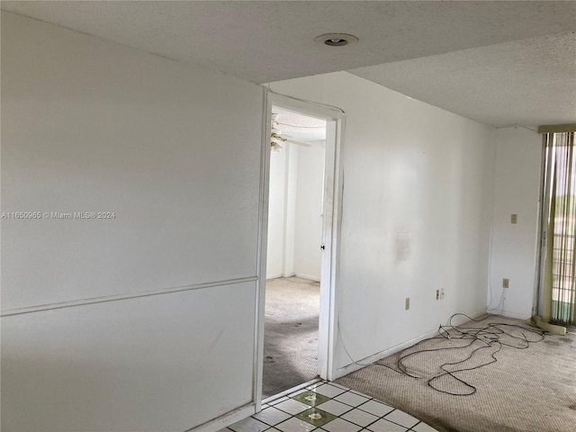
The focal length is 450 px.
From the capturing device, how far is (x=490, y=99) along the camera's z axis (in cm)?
411

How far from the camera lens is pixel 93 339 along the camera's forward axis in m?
2.04

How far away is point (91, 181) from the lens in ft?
6.57

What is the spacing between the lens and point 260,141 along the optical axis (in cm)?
278

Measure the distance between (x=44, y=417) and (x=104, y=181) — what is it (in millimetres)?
1034

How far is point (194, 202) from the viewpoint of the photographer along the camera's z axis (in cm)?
243

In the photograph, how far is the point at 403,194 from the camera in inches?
160

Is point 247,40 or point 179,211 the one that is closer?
point 247,40

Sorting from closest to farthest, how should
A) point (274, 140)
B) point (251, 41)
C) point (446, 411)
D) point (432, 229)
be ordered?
point (251, 41), point (446, 411), point (432, 229), point (274, 140)

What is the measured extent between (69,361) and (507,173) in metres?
5.28

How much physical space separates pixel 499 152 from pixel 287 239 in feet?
12.2

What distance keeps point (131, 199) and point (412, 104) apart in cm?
287

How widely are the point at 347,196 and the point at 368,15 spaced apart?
195 cm

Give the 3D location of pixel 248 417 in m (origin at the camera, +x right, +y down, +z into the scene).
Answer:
(-0.24, 1.24, 2.79)

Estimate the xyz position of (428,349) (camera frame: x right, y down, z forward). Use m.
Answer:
(1.31, 1.24, 4.18)

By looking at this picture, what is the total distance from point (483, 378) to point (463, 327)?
60.2 inches

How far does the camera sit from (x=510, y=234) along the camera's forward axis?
556cm

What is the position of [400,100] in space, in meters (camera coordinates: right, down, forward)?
(0.98, -1.01, 3.95)

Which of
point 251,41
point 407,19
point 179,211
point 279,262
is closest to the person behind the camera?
point 407,19

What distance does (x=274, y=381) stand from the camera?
11.0ft

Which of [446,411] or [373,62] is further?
[446,411]

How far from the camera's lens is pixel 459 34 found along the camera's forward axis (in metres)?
1.75

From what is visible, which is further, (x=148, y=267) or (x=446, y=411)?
(x=446, y=411)
